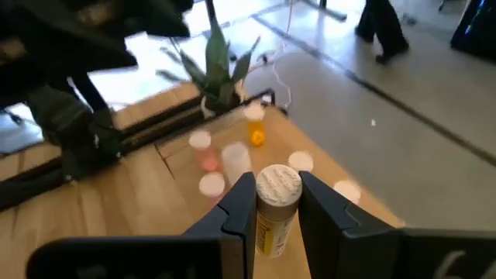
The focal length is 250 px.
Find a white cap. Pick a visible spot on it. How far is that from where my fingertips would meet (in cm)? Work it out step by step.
Where the fingertips would meet: at (277, 182), depth ≈ 10.9 cm
White cap: at (212, 183), depth ≈ 26.7 cm
Forward = object depth - fingertip depth = 26.7 - 10.9 = 15.8 cm
Right of the fingertips ≈ -5.3 cm
Down from the fingertips ≈ 2.7 cm
Total distance = sqrt(forward^2 + right^2 + down^2) = sqrt(15.8^2 + (-5.3)^2 + 2.7^2) = 16.9 cm
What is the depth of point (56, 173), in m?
0.543
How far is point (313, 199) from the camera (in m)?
0.080
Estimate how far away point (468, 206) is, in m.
1.284
